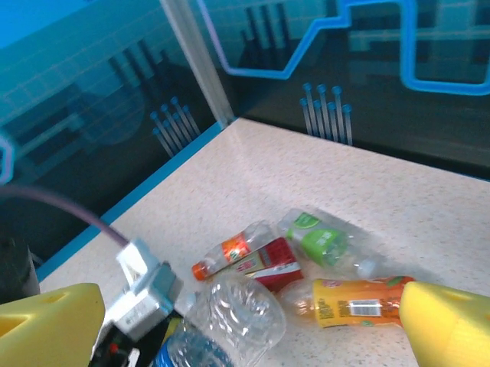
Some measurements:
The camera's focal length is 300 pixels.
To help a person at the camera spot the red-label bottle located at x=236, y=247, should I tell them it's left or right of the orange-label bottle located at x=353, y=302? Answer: left
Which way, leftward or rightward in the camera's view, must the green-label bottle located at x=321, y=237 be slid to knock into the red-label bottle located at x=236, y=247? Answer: leftward
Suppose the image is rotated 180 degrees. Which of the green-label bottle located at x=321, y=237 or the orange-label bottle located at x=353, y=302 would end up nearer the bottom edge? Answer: the green-label bottle
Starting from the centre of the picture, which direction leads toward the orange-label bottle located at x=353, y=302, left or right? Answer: right
